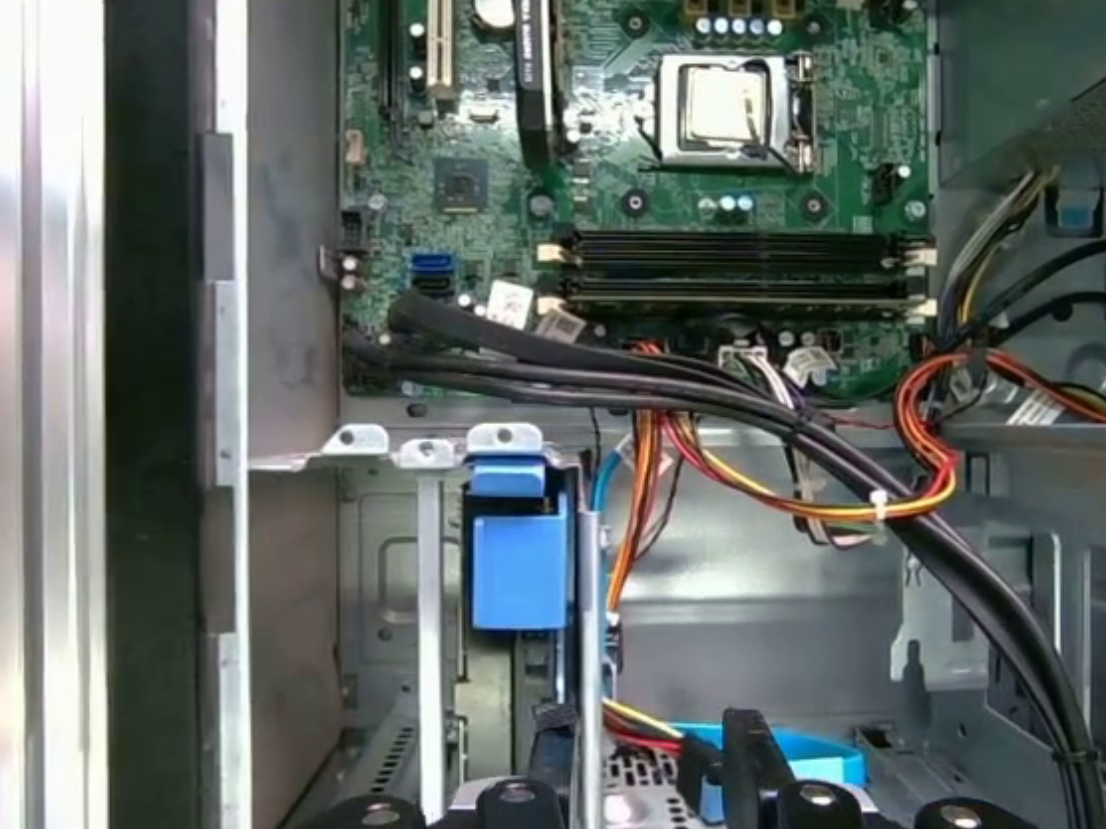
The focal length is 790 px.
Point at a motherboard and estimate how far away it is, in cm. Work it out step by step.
Location: (617, 144)
Edge pixels: (343, 168), (927, 168)
Size in pixels = 927 - 343 = 584 px
True size ≈ 24.5 cm
Distance from the camera = focal length * true size / size in pixels = 790 * 24.5 / 584 = 33.1 cm
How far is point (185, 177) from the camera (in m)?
0.16
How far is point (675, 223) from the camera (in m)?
0.33
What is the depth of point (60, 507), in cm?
33.2
